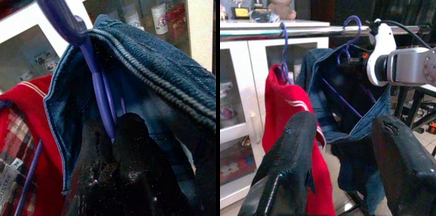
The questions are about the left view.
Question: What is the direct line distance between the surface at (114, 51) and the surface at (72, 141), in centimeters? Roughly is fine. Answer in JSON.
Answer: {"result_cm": 8}

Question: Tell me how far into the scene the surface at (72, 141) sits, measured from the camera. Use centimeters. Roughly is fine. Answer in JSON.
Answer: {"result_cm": 13}

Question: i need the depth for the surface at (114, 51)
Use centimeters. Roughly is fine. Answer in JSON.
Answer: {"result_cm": 7}

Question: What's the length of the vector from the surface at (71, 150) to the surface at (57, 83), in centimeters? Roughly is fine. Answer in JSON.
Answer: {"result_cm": 6}

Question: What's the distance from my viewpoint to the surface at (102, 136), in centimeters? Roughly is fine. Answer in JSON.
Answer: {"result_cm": 8}

